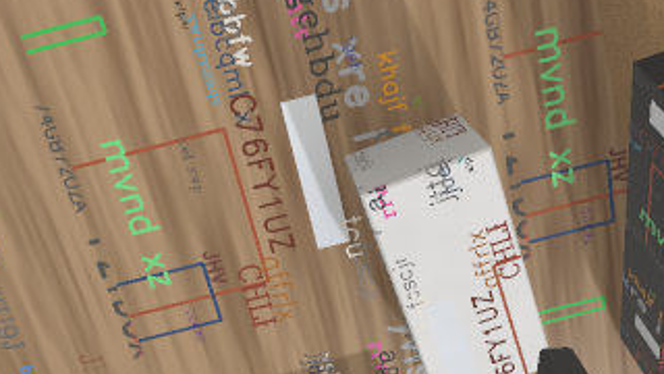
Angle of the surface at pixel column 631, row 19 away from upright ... 0°
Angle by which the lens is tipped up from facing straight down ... 25°
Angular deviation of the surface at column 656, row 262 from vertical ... 0°
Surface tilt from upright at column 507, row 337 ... 90°
